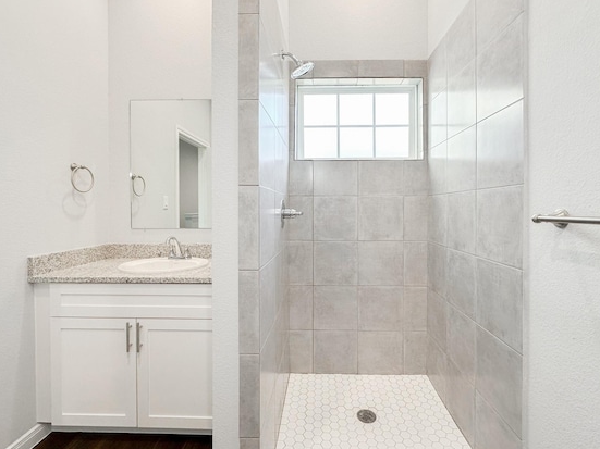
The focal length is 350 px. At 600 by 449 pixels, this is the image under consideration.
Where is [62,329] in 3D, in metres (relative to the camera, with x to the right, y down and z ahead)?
(-1.20, 0.54, 1.83)

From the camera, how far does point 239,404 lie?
4.12ft

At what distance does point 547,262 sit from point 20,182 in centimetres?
230

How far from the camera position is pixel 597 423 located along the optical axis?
876 mm

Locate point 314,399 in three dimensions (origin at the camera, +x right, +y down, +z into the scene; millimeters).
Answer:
(87, 1035, 2060)

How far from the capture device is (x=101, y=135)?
243cm

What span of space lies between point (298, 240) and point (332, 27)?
1480mm

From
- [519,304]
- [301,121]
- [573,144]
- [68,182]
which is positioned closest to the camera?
[573,144]

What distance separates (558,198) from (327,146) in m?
1.72

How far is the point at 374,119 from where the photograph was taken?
257cm

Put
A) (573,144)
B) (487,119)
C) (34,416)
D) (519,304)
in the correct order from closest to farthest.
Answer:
(573,144) < (519,304) < (487,119) < (34,416)

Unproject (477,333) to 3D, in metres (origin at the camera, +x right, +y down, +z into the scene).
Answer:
(0.80, 0.49, 1.54)

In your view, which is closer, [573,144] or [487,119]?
[573,144]

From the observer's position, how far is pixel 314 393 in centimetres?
214

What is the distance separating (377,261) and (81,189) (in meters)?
1.95

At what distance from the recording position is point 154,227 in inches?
96.8

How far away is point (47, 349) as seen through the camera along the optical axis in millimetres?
1846

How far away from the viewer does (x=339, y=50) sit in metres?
2.44

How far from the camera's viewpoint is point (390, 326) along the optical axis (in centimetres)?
238

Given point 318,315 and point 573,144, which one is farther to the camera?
point 318,315

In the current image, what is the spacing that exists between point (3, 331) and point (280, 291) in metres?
1.29

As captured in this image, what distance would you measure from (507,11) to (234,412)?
1791 mm

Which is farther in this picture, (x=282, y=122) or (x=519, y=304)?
(x=282, y=122)
